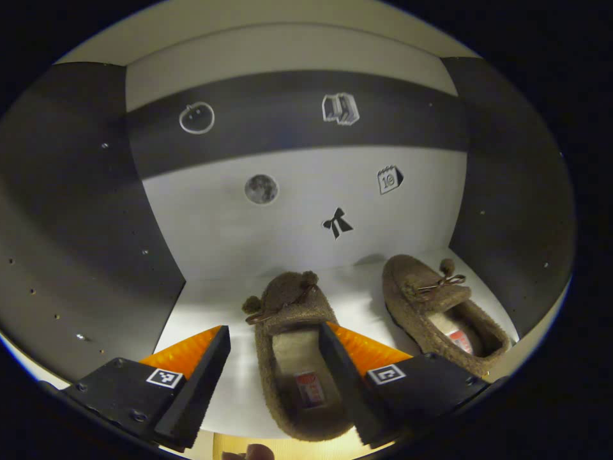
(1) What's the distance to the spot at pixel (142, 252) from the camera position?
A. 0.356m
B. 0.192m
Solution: B. 0.192m
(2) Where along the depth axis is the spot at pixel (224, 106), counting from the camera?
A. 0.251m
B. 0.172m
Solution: B. 0.172m
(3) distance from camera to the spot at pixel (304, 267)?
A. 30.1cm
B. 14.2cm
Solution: A. 30.1cm
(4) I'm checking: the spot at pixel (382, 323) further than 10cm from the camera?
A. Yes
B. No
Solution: A. Yes
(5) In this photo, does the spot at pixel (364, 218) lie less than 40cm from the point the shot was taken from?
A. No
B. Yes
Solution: B. Yes
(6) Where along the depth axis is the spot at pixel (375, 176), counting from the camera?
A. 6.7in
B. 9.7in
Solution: B. 9.7in
